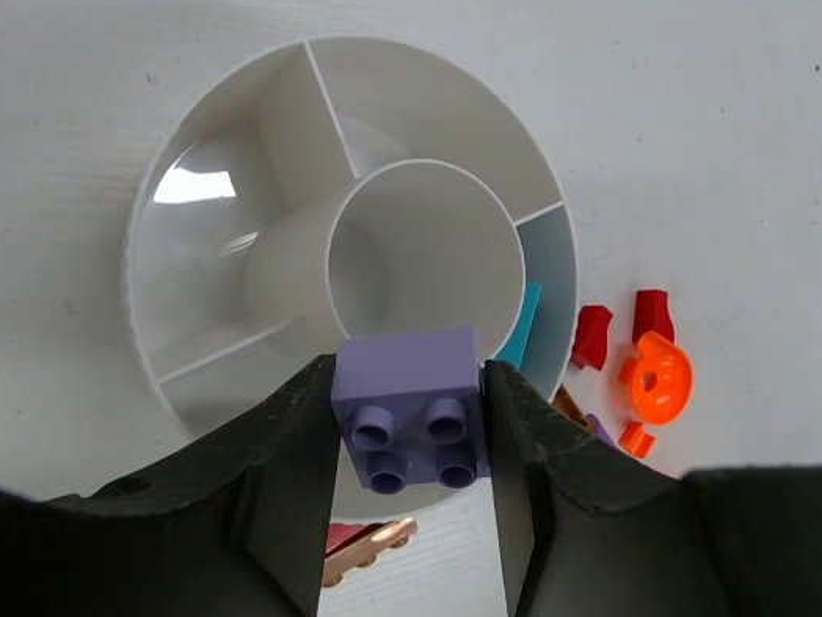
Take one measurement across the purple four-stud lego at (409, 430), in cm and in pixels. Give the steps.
True size ~ 3.6 cm
Edges: (400, 334), (415, 484)
Apparent size = sqrt((415 - 400)**2 + (484 - 334)**2) = 151 px
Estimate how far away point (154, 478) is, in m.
0.079
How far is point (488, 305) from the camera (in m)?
0.187
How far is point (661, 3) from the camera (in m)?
0.387
